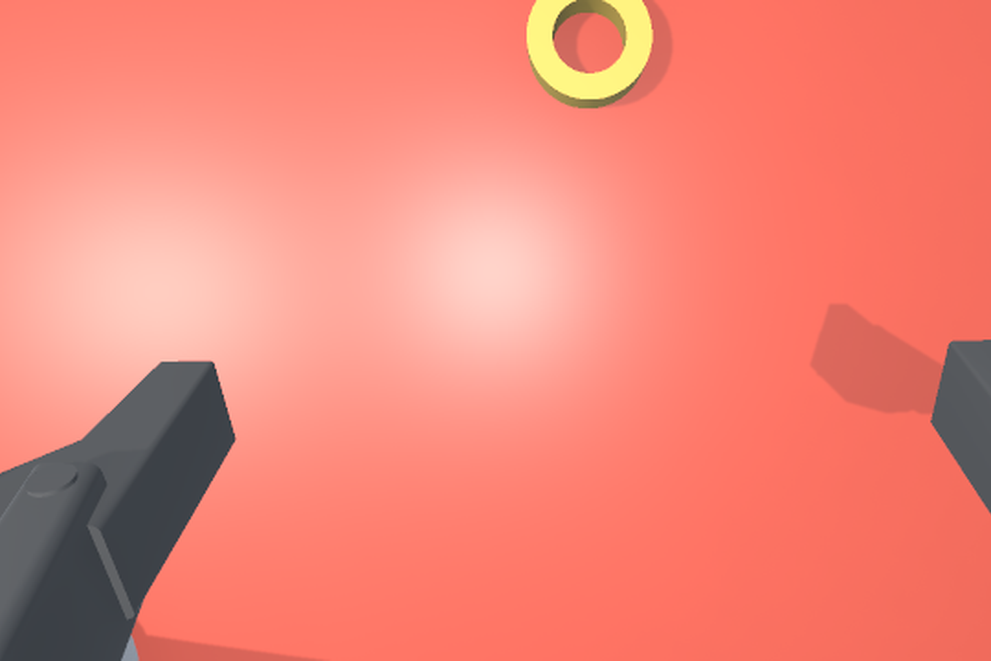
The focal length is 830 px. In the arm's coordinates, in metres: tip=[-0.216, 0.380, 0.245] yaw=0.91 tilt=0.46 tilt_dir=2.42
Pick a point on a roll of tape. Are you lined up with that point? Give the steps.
Roll of tape: pixel (588, 85)
Where the gripper would land: (561, 316)
Offset right in the image ≈ 0.015 m
Offset up in the image ≈ 0.099 m
Image right, in the arm's axes = (cos(yaw), sin(yaw)) = (cos(0.91), sin(0.91)) = (0.614, 0.790)
Image up, in the arm's axes = (-sin(yaw), cos(yaw)) = (-0.790, 0.614)
Move = offset right × image right + offset up × image up = 0.015 × (0.614, 0.790) + 0.099 × (-0.790, 0.614) = (-0.069, 0.073) m
Goal = tip + move = (-0.216, 0.380) + (-0.069, 0.073) = (-0.285, 0.453) m
Length of the move = √((-0.069)² + 0.073²) = 0.100 m
Lined up (within 0.02 m)? 0.100 ≥ 0.02, so no
